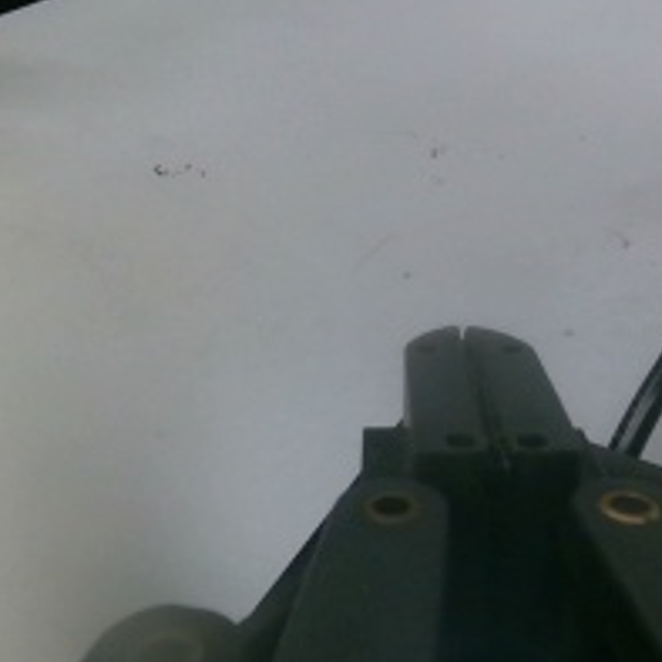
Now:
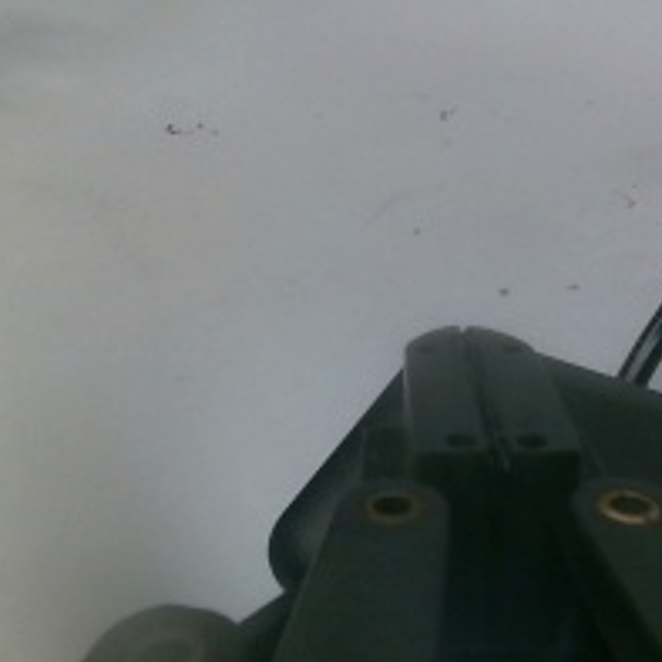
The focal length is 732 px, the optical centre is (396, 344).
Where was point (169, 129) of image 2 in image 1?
[156, 170]
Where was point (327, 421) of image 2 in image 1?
[314, 481]
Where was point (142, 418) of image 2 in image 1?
[122, 478]
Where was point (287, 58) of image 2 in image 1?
[275, 97]
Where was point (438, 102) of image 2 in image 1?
[428, 140]
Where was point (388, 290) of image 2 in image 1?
[377, 338]
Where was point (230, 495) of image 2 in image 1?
[212, 563]
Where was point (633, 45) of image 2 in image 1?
[624, 79]
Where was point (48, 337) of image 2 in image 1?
[27, 392]
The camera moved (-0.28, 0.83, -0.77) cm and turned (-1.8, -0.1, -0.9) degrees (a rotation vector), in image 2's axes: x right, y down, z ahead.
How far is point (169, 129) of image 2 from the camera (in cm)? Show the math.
Match in image 1: (156, 170)
Lens distortion: small
Without the rotation = (156, 170) rotated by (1.8, 0.1, 0.9) degrees = (158, 142)
Shift in y = 142 - 129 = 13 px
Pixels from centre = 142 - 344 = -202 px
Depth = (focal length * move down - pixels from centre * move ahead) / shift = (732 * 0.83 - (-202) * (-0.77)) / 13 = (607.56 - 155.54) / 13 = 452.02 / 13 = 34.8 cm
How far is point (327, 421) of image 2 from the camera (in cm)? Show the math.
Match in image 1: (314, 481)
Lens distortion: small
Without the rotation = (314, 481) rotated by (1.8, 0.1, 0.9) degrees = (314, 456)
Shift in y = 456 - 421 = 35 px
Pixels from centre = 456 - 344 = 112 px
Depth = (focal length * move down - pixels from centre * move ahead) / shift = (732 * 0.83 - 112 * (-0.77)) / 35 = (607.56 - (-86.24)) / 35 = 693.8 / 35 = 19.8 cm
